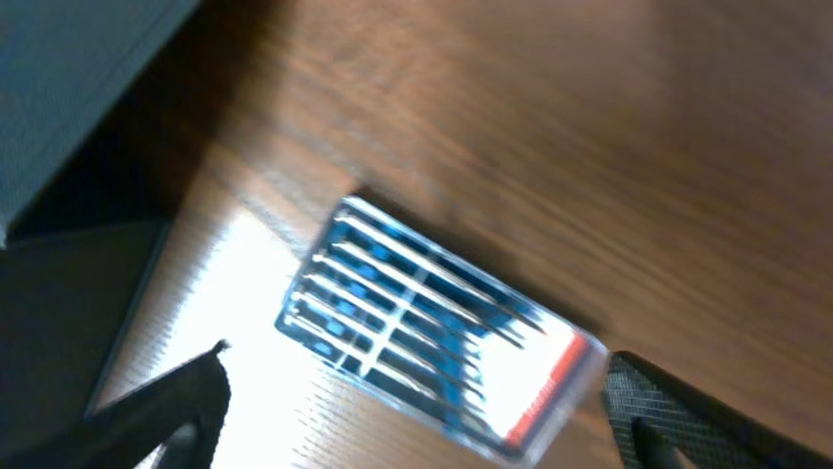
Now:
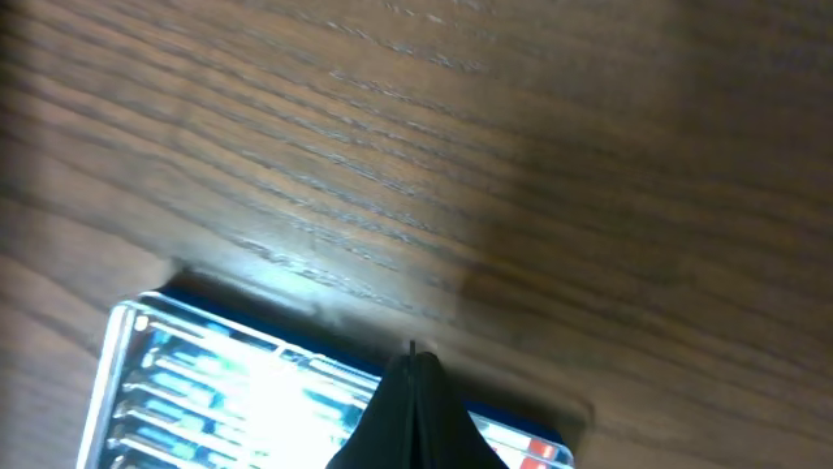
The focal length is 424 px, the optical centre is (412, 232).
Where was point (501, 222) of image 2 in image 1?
[579, 193]
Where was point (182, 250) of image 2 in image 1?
[363, 174]
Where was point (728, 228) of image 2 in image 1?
[709, 220]
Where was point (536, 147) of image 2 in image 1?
[609, 151]
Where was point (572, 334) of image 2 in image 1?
[607, 270]
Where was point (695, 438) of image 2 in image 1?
[667, 347]
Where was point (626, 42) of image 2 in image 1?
[673, 99]
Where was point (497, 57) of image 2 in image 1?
[597, 92]
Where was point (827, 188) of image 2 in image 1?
[766, 206]
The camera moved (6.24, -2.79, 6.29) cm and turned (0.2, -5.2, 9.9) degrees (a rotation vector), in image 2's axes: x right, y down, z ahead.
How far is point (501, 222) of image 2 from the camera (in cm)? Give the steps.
Match in image 1: (579, 193)
Lens distortion: small
Corrected for the turn = (579, 193) rotated by (-0.2, 5.2, -9.9) degrees = (615, 160)
Disparity in x = 615 - 501 = 114 px
Pixels from centre = 615 - 412 = 203 px
Depth = (focal length * move right - pixels from centre * move ahead) / disparity = (424 * 6.24 - 203 * 6.29) / 114 = (2645.76 - 1276.87) / 114 = 1368.89 / 114 = 12.0 cm
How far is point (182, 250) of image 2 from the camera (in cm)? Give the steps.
Match in image 1: (363, 174)
Lens distortion: small
Corrected for the turn = (363, 174) rotated by (-0.2, 5.2, -9.9) degrees = (392, 182)
Disparity in x = 392 - 182 = 210 px
Pixels from centre = 392 - 412 = -20 px
Depth = (focal length * move right - pixels from centre * move ahead) / disparity = (424 * 6.24 - (-20) * 6.29) / 210 = (2645.76 - (-125.8)) / 210 = 2771.56 / 210 = 13.2 cm
